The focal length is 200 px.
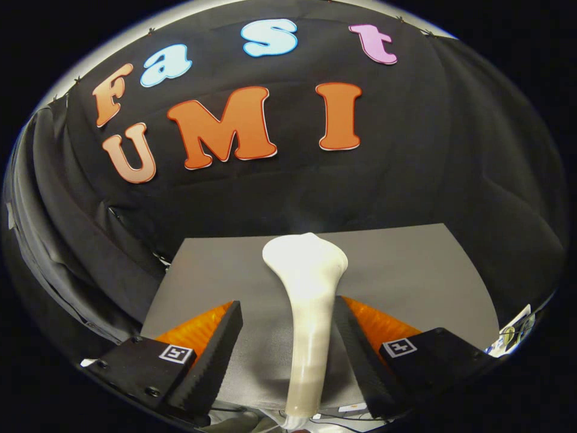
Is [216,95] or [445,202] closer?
[216,95]

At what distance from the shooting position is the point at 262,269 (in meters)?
0.291

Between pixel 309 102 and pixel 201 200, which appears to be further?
pixel 201 200

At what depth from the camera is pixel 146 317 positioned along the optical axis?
20.0 cm

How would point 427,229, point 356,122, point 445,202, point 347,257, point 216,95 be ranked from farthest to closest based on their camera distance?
point 445,202
point 356,122
point 216,95
point 427,229
point 347,257

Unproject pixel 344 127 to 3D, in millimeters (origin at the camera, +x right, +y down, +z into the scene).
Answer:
(211, -391, 658)

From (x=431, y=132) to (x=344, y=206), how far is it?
59.6cm

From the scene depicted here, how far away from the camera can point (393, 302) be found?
0.723 ft

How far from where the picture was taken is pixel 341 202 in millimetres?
886

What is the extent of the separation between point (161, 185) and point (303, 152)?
63.3cm

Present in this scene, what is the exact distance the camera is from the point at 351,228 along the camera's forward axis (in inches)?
38.34

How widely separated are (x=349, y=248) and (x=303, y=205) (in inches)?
22.48

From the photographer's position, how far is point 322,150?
2.358ft

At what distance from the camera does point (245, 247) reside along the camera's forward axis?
13.20 inches

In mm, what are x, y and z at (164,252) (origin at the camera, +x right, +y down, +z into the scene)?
(-777, 254, 1045)

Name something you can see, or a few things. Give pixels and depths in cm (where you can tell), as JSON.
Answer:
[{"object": "white garment steamer", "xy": [309, 313]}, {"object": "flat grey sheet", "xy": [413, 271], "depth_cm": 26.1}]

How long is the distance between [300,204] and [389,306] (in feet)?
2.284

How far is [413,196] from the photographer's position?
835mm
